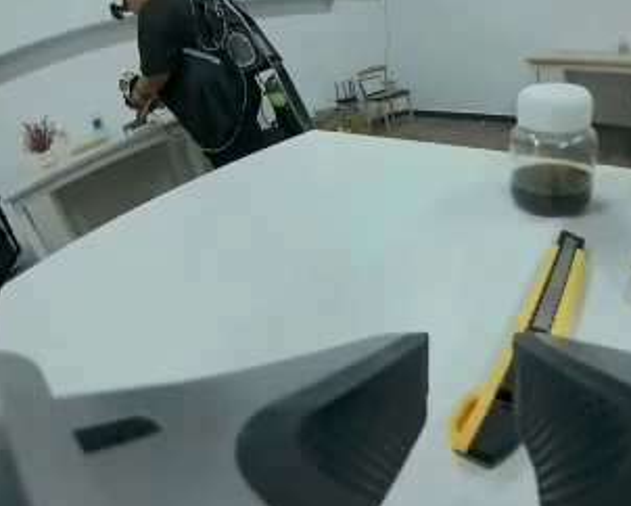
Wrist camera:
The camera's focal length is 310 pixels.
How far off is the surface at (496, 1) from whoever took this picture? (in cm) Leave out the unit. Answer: 187.4
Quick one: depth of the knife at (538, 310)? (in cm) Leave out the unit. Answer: 14.2
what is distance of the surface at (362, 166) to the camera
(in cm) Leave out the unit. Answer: 42.1
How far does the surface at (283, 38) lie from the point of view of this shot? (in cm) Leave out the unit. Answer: 255.2
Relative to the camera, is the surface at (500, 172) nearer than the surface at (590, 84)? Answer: Yes.
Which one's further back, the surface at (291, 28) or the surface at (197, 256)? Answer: surface at (291, 28)
